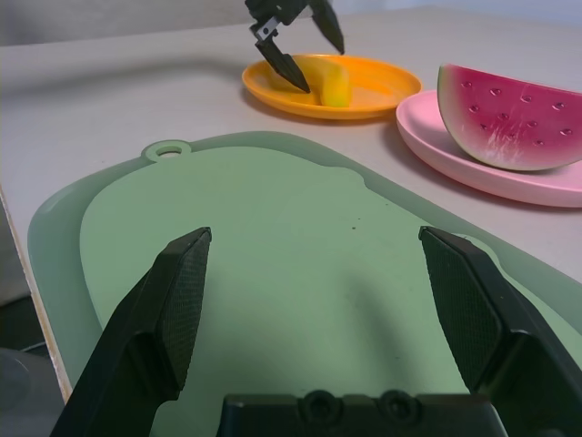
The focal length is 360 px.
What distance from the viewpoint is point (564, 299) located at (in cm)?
17.9

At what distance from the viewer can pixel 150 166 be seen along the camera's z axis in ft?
0.883

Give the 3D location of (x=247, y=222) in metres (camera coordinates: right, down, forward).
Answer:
(-0.024, 0.003, 0.225)

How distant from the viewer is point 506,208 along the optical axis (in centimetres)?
24.2

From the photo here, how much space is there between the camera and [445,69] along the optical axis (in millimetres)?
265

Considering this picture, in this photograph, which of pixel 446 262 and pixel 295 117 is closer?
pixel 446 262

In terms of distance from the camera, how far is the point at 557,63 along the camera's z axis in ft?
1.678

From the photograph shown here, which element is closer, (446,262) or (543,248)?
(446,262)

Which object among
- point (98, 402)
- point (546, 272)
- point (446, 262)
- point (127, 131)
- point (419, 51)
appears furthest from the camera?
point (419, 51)

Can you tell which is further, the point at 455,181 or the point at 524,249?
the point at 455,181

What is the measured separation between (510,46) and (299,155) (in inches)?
20.55

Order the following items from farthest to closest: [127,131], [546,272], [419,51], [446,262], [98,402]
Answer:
[419,51]
[127,131]
[546,272]
[446,262]
[98,402]

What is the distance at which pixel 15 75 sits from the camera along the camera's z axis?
1.438 ft

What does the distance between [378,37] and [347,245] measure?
1.810 ft

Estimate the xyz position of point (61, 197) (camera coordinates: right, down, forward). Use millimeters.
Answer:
(-152, -14, 240)

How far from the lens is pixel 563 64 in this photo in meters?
0.507

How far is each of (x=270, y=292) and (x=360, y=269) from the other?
0.167 ft

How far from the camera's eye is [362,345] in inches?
6.16

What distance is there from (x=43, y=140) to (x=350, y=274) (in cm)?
28.7

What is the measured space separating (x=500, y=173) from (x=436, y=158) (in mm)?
43

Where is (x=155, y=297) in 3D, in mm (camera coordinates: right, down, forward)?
(-32, 19, 87)

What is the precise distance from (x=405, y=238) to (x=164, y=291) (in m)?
0.163

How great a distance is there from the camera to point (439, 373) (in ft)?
0.480
